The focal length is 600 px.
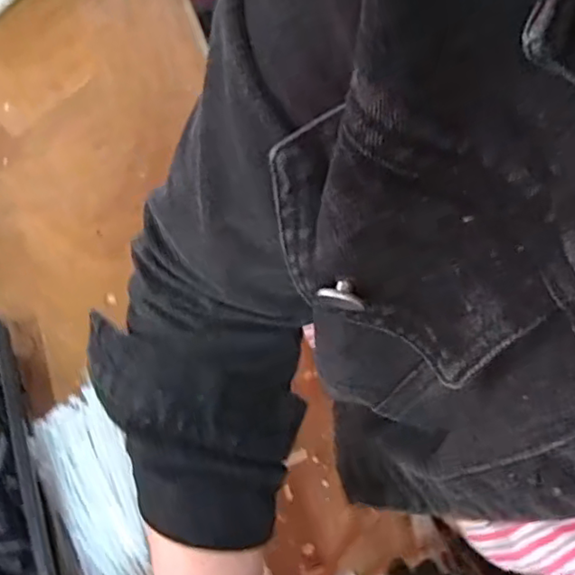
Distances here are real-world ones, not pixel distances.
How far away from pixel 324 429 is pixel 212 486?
11.57 inches

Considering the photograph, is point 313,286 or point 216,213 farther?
point 216,213

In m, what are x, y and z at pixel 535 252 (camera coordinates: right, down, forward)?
(0.067, -0.008, 0.175)

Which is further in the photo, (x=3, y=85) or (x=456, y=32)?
(x=3, y=85)

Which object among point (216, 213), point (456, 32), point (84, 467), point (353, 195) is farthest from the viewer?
point (84, 467)

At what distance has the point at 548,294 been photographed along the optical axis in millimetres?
174

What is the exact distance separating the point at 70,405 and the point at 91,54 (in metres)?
0.417

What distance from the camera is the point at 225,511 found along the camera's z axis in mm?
287

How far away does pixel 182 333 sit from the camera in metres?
0.286

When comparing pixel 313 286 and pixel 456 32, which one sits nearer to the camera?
pixel 456 32

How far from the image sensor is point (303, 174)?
0.672 ft

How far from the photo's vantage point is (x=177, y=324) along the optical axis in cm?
28.7

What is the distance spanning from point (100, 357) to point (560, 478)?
216 mm

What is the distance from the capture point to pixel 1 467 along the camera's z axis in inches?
19.08

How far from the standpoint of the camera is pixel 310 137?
0.656 ft

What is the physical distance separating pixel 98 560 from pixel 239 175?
1.357 ft

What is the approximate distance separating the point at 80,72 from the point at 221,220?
21.62 inches

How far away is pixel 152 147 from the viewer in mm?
681

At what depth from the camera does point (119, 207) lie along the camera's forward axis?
2.136ft

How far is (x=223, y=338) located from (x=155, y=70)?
523 mm

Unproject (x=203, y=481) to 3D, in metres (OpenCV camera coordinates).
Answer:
(-0.042, 0.096, 0.284)

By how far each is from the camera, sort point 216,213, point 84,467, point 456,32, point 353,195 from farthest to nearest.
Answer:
point 84,467 → point 216,213 → point 353,195 → point 456,32

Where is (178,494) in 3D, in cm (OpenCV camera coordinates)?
(-5.4, 10.3, 28.3)
